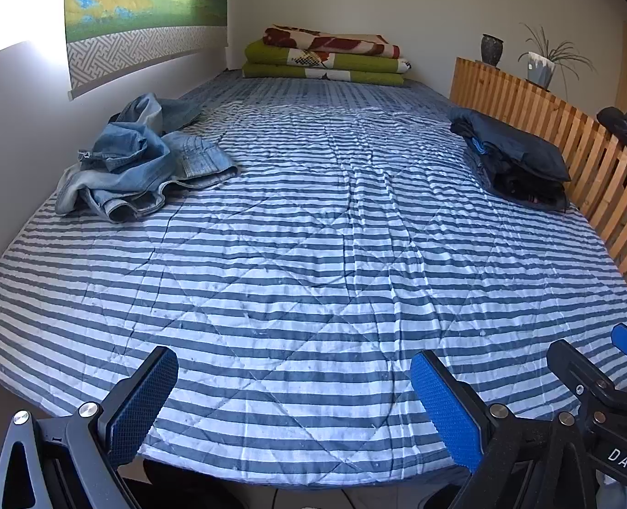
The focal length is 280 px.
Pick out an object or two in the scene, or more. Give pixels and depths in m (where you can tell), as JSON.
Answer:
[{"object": "dark vase", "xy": [492, 48]}, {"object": "potted plant", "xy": [542, 63]}, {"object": "wooden slatted rail", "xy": [577, 155]}, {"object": "bed", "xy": [293, 284], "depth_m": 0.303}]

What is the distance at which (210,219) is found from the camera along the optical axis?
1.243 feet

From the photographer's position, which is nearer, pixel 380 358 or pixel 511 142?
pixel 380 358

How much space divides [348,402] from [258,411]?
7.7 centimetres

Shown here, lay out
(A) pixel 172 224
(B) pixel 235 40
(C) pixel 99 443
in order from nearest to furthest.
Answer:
1. (C) pixel 99 443
2. (A) pixel 172 224
3. (B) pixel 235 40

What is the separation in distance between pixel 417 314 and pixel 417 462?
0.155m

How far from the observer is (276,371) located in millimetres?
236

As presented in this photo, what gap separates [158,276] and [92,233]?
0.641ft

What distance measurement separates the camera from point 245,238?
0.356 meters

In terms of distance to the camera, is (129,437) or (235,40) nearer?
(129,437)

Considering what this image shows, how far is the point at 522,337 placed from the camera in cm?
25.8

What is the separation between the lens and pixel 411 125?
28.97 inches

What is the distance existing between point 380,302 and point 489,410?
22.5cm

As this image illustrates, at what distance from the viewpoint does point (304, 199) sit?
1.396 feet

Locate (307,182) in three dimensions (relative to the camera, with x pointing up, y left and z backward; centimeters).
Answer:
(11.9, 0.9, -45.3)

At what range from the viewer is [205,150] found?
48.8 cm

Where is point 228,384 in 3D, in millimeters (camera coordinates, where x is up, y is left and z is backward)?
(-116, 74, -223)

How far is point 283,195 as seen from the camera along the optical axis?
43.0 centimetres
